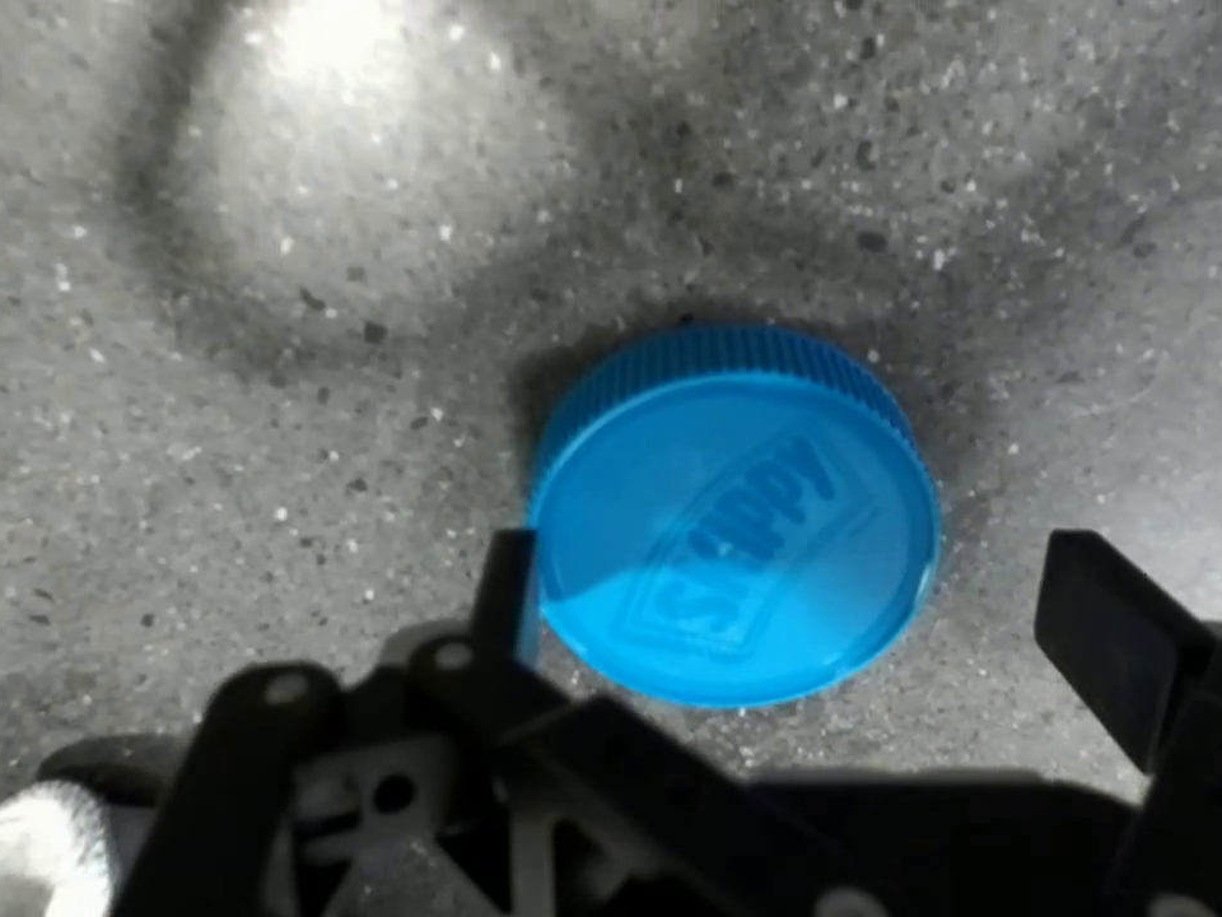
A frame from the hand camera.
With the gripper opened to 3.2 cm, will the blue lid seen at 736,501 fit between the fingers?
No
